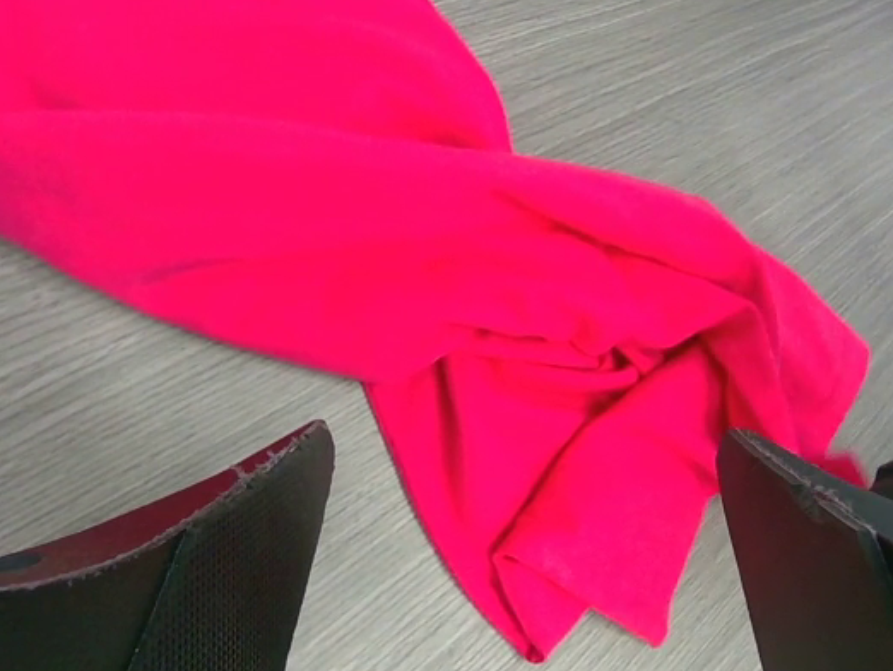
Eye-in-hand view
Operator: Lateral shift needed to align the end effector with the red cloth at pixel x=254, y=141? (Unit: cm) Digits only. Positive means right.
Robot: -8.9
Operator: Estimate how much forward motion is left before the fingertips draw level with the red cloth at pixel x=254, y=141. (Unit: cm) Digits only.
Robot: 10.8
